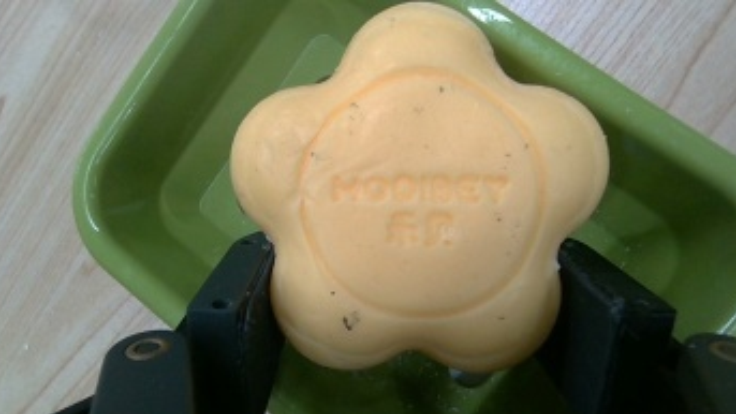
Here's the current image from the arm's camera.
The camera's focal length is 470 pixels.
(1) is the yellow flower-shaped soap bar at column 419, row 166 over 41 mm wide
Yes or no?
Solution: Yes
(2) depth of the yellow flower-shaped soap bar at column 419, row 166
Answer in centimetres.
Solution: Estimated at 6.3 cm.
